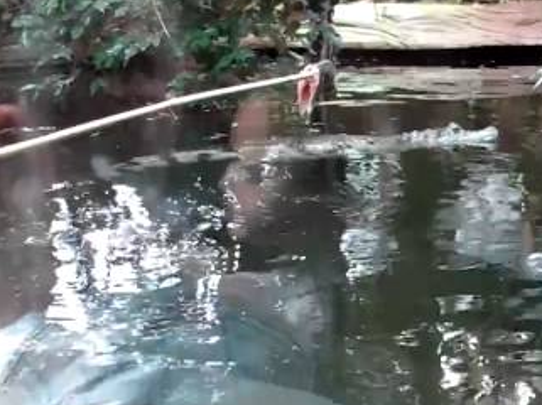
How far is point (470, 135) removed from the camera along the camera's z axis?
11.1ft

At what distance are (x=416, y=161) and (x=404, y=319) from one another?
4.25 ft

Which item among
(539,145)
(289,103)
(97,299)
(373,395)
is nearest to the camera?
(373,395)

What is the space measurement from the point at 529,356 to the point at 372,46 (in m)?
1.05

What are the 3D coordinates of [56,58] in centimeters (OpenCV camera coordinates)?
(-44, -30, 184)

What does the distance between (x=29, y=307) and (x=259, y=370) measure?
0.54 m

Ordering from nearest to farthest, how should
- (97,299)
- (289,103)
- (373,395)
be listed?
1. (373,395)
2. (97,299)
3. (289,103)

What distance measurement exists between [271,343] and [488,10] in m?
1.10

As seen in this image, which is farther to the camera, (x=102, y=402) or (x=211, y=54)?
(x=211, y=54)

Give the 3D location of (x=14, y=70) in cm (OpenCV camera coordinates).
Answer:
(-53, -27, 185)

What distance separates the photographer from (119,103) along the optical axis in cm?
209

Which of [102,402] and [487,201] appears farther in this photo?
[487,201]

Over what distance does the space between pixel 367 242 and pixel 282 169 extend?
61cm

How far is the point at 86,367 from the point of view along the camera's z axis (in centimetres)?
150

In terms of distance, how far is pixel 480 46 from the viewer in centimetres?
266

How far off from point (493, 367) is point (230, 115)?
3.80 feet

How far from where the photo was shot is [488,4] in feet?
7.53

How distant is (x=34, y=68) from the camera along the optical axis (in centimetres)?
187

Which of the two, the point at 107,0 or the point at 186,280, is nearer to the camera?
the point at 107,0

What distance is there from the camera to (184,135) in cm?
263

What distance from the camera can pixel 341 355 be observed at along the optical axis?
1.75 meters

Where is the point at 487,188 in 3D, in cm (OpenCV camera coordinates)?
(69, -5, 284)

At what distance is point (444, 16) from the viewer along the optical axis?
2396 mm
